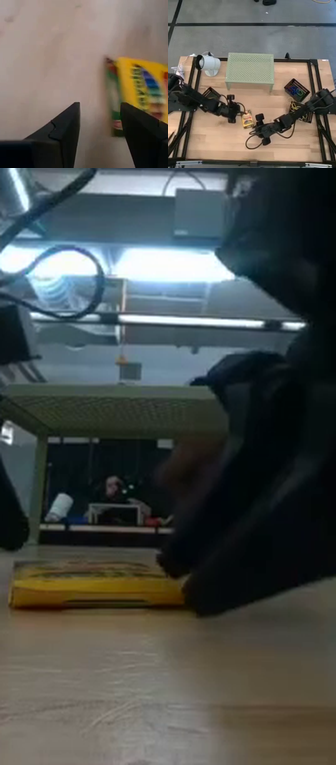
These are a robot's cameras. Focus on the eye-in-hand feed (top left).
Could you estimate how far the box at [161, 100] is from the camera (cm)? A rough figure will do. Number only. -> 13
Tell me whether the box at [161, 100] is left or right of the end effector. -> right
